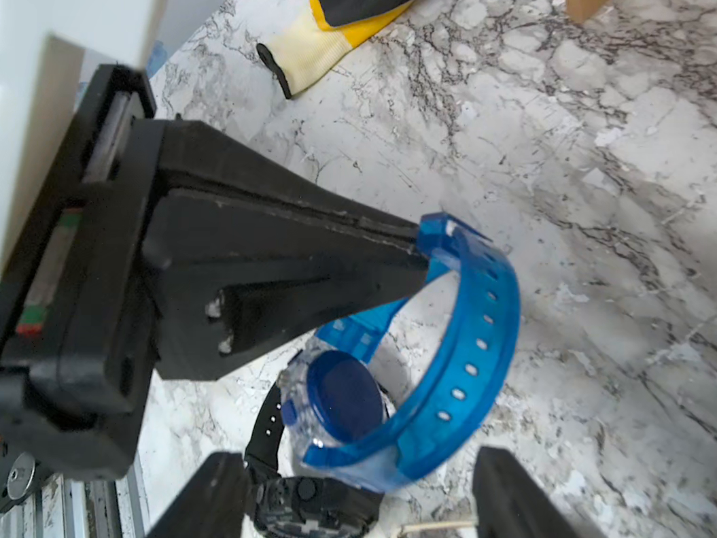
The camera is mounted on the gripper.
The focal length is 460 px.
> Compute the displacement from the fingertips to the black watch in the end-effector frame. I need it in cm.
Left: 2.0 centimetres, down: 9.9 centimetres, forward: 5.8 centimetres.
